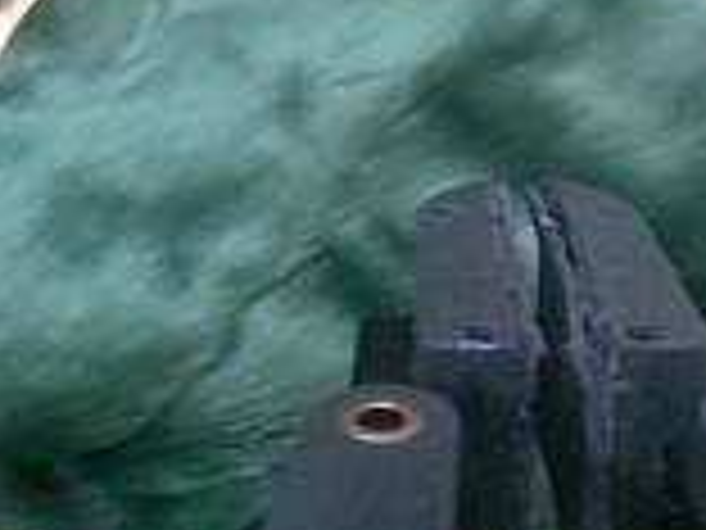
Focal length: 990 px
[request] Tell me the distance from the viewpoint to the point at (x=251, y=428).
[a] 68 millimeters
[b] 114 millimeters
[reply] [b]
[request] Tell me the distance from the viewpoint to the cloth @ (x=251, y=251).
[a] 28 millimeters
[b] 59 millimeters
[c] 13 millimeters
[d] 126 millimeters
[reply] [d]
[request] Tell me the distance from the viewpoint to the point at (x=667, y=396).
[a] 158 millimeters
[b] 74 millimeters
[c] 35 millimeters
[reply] [b]
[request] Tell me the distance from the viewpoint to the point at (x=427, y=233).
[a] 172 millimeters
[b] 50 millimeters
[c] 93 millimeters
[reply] [c]
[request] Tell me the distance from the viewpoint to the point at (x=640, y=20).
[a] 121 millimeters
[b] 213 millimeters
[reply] [a]
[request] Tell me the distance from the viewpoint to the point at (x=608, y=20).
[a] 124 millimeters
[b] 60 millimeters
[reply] [a]
